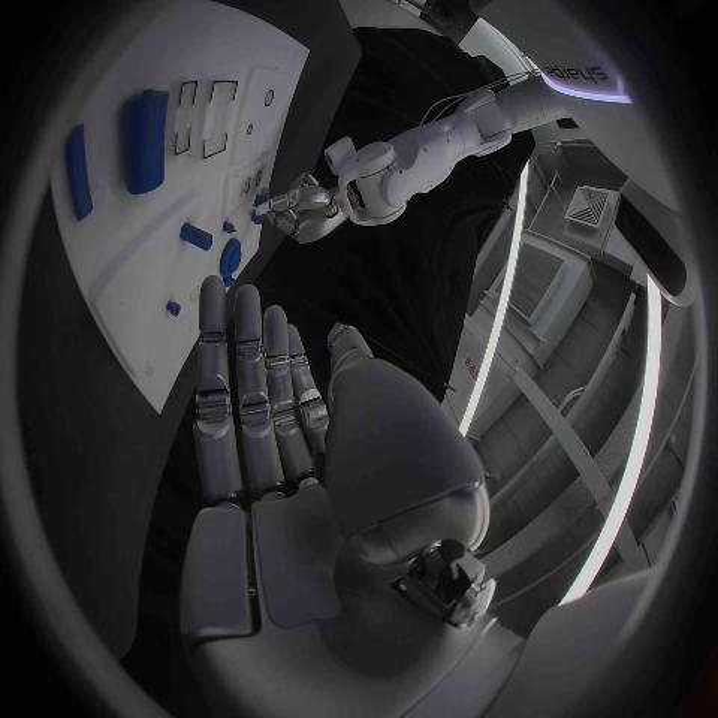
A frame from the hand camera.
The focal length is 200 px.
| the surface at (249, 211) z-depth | 31.3 cm |
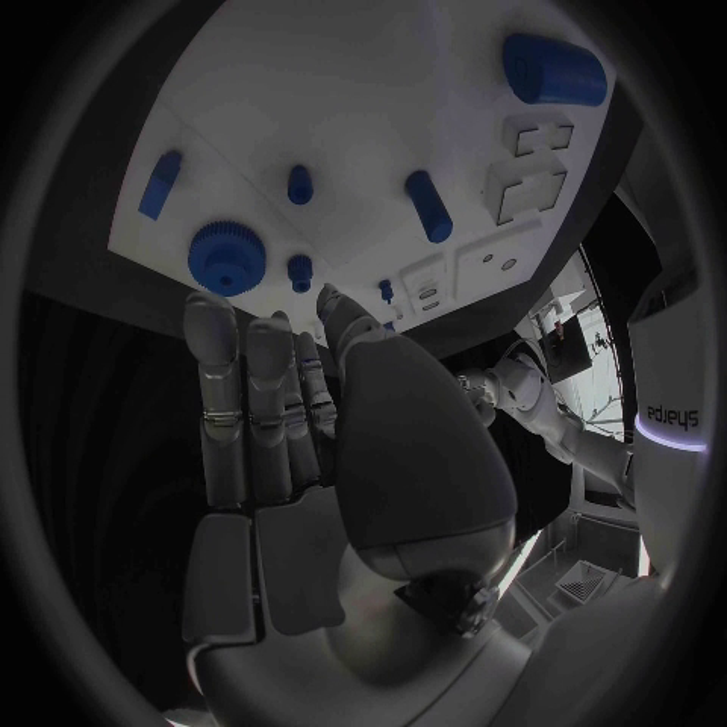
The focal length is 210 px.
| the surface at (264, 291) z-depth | 18.9 cm |
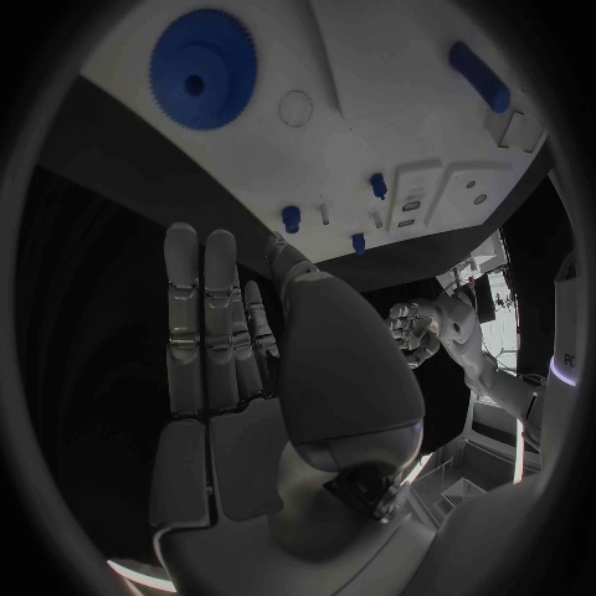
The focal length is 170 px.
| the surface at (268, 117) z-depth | 8.9 cm |
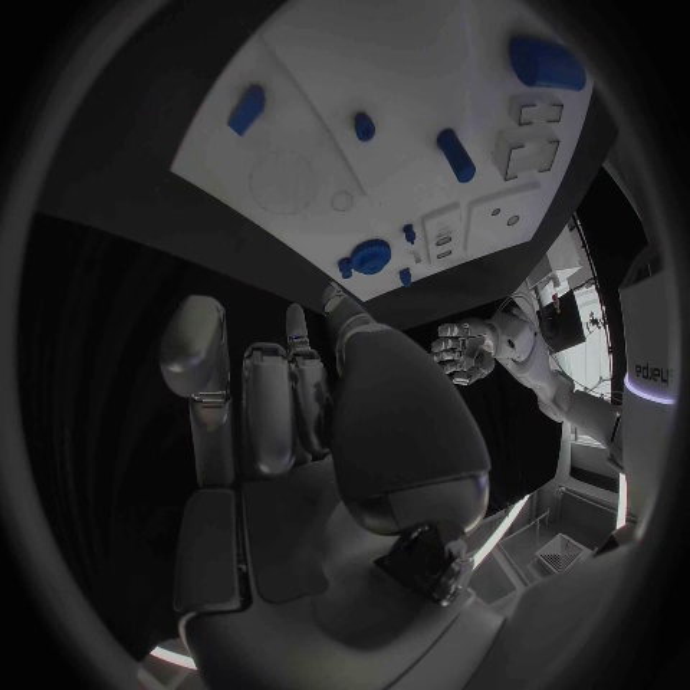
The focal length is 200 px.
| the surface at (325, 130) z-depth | 11.0 cm |
